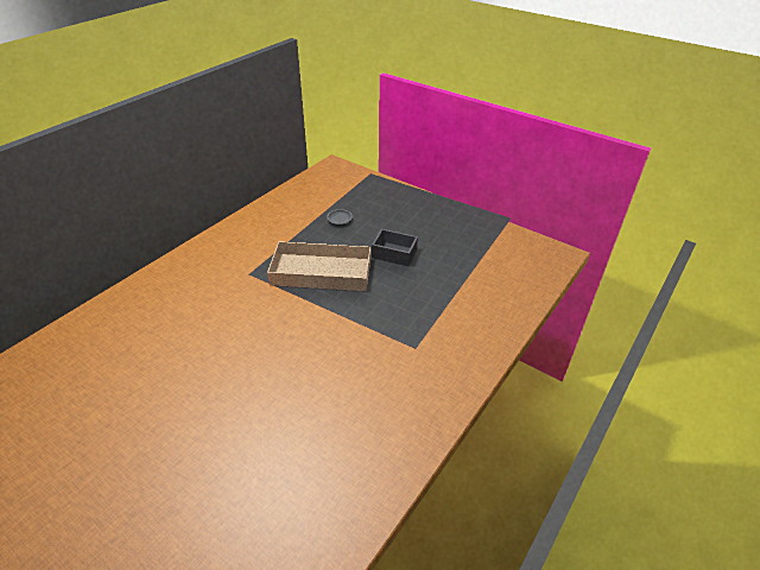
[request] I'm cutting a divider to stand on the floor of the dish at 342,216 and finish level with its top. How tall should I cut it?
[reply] 0.9 cm
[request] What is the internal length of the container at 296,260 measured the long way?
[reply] 19.7 cm
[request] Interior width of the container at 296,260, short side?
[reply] 10.0 cm
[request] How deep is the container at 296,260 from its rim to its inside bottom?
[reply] 3.3 cm
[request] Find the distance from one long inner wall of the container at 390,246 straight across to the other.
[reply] 5.5 cm
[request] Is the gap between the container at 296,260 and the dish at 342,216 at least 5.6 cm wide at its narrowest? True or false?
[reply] true
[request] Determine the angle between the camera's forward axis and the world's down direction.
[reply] 48 degrees
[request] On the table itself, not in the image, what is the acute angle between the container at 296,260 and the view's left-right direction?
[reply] 5 degrees
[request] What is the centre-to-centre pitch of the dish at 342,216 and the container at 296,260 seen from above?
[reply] 19.1 cm
